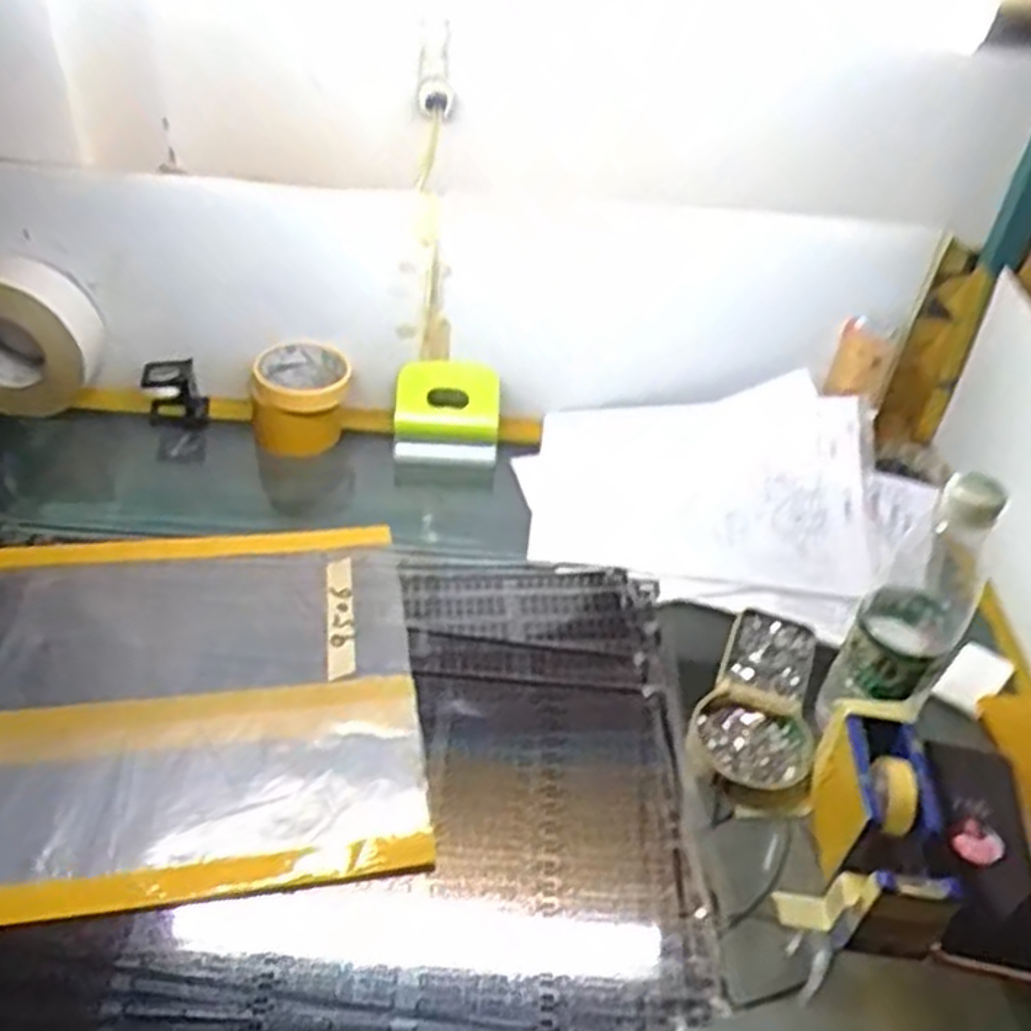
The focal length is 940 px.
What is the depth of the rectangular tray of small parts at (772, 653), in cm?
71.8
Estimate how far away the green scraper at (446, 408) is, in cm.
89.7
